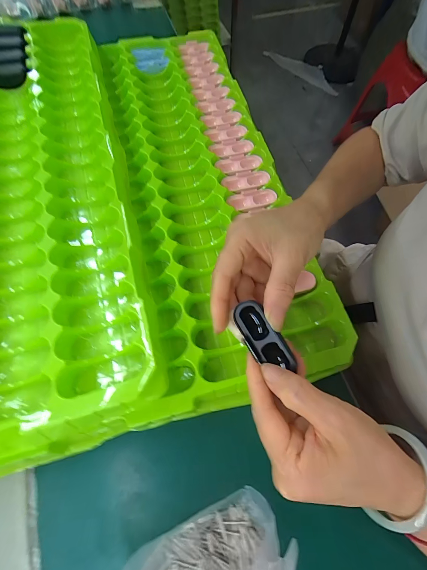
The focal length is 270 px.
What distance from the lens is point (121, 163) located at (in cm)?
33.0

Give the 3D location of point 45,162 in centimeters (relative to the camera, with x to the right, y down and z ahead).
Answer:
(-18.9, -13.9, 31.5)

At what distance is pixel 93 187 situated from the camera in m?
0.34

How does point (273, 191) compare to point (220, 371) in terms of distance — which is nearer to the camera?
point (220, 371)

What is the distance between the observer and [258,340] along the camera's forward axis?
195mm

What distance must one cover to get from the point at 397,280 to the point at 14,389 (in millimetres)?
363

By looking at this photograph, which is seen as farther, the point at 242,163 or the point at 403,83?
the point at 403,83

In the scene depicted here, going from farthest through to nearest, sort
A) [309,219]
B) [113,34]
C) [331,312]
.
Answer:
[113,34] > [331,312] > [309,219]

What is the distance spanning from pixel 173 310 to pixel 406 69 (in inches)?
51.97

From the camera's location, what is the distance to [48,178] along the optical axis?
308mm

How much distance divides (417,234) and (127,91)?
1.410 feet

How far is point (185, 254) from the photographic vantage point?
0.32 m

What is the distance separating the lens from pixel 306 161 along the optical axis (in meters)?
1.36

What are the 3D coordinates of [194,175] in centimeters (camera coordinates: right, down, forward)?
(-2.6, -15.2, 37.6)

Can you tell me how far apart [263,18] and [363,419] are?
89.86 inches

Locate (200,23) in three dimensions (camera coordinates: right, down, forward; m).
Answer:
(-0.059, -1.269, 1.321)

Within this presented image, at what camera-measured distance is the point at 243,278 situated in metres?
0.23

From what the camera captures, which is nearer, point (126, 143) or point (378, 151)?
point (378, 151)

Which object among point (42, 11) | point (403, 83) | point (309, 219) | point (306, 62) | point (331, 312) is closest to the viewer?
point (309, 219)

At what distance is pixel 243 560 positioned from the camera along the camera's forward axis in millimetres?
205

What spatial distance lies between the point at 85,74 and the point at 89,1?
0.28 metres

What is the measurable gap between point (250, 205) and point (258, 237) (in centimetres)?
15.0

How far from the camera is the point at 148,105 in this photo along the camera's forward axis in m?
0.41
